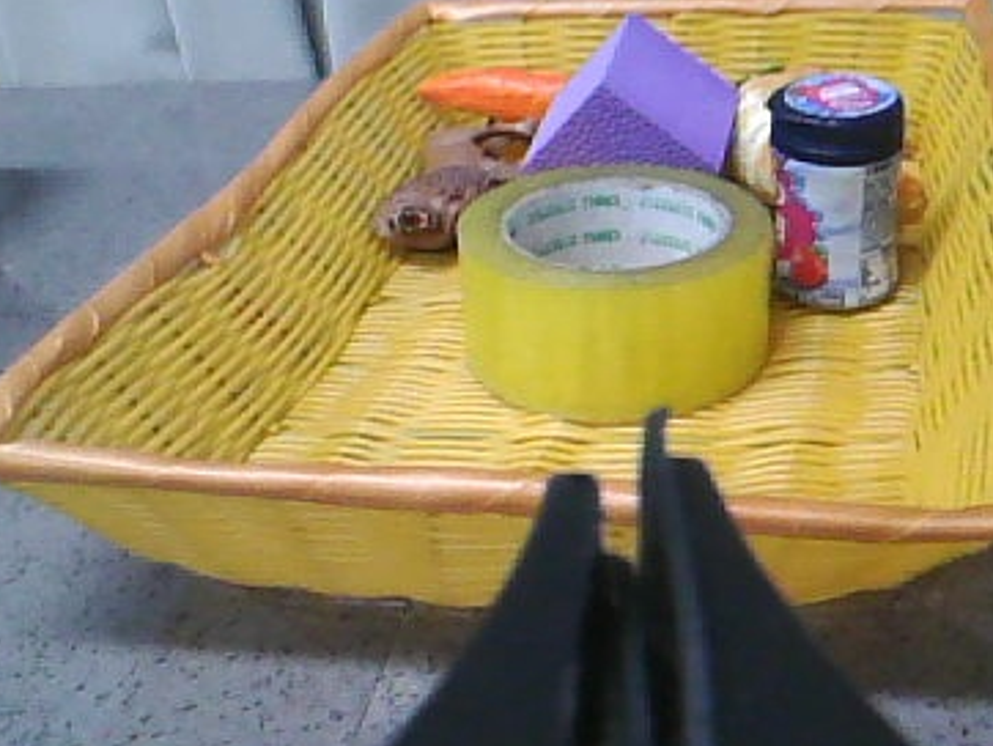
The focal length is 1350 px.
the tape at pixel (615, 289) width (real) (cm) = 10.5
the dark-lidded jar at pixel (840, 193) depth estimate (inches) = 19.0
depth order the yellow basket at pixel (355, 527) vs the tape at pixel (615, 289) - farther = tape
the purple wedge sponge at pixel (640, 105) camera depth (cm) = 52.6
